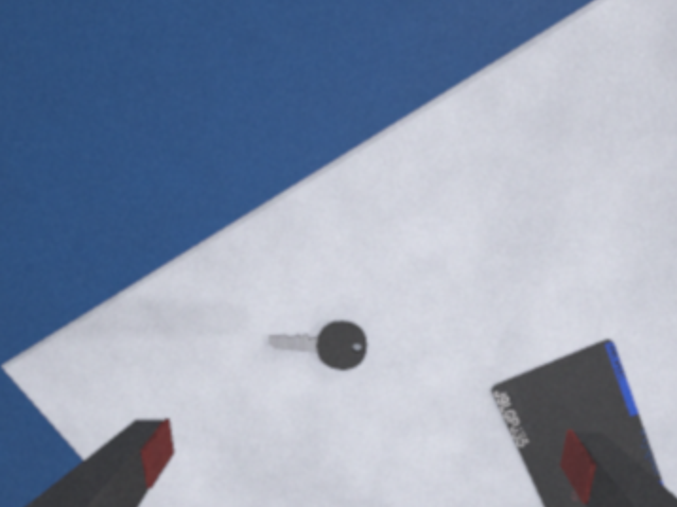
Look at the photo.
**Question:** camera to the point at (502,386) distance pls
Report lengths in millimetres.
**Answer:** About 201 millimetres.

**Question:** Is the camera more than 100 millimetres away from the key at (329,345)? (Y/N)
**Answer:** Y.

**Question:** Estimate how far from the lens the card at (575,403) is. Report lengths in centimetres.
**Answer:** Looks like 20.0 centimetres.

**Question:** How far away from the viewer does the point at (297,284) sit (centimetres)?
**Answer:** It's 20.1 centimetres away.

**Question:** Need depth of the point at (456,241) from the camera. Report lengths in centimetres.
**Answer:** About 19.3 centimetres.

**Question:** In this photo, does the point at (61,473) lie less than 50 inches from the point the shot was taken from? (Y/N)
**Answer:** Y.

